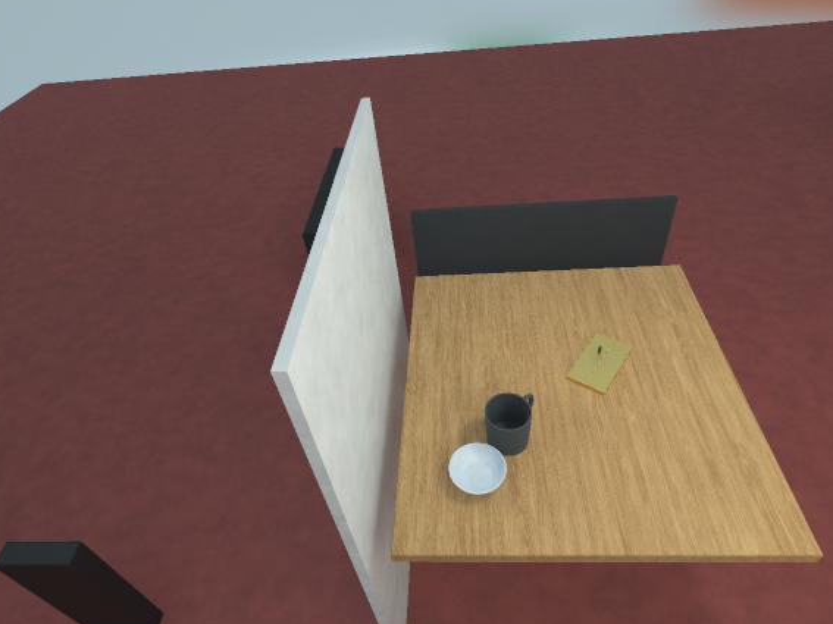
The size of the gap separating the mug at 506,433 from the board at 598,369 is 13.3 centimeters.
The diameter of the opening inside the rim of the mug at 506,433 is 8.8 centimeters.
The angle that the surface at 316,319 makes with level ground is 90°.
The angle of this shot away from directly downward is 48°.
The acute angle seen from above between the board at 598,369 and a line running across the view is 53°.
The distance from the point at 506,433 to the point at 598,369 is 33.1 centimeters.
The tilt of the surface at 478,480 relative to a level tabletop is 2°.
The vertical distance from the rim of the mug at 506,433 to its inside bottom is 8.7 centimeters.
